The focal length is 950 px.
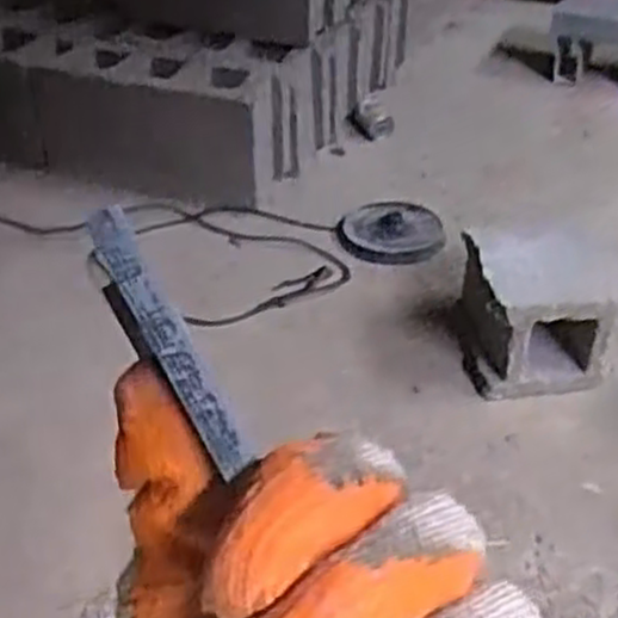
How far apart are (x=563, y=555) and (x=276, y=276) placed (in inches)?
25.38

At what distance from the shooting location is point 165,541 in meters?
0.225

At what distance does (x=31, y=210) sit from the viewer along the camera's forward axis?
1525 mm

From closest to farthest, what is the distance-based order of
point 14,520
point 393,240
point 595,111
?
point 14,520
point 393,240
point 595,111

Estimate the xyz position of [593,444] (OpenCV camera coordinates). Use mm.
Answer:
(341, 162, 1121)

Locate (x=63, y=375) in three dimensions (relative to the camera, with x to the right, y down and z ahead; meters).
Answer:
(-0.303, 0.083, 1.194)

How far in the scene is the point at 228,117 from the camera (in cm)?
150.7

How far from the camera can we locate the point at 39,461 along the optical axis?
3.559 feet

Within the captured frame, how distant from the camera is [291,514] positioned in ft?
0.632

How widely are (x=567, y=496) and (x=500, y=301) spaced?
0.247m

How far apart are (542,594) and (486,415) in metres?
0.274

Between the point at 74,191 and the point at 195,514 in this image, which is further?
the point at 74,191

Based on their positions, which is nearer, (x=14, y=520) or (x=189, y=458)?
(x=189, y=458)

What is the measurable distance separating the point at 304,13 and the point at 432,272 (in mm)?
646

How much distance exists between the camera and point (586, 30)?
1999 mm

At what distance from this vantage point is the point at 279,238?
1.528 m

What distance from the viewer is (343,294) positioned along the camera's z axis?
136.2 cm

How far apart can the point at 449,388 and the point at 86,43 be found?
0.890 meters

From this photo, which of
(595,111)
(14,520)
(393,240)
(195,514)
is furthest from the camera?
(595,111)

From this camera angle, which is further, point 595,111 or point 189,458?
point 595,111

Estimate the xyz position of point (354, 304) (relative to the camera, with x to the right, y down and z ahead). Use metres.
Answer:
(0.065, -0.005, 1.342)

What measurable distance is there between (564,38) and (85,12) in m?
0.967

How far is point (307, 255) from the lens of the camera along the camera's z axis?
147.9 cm
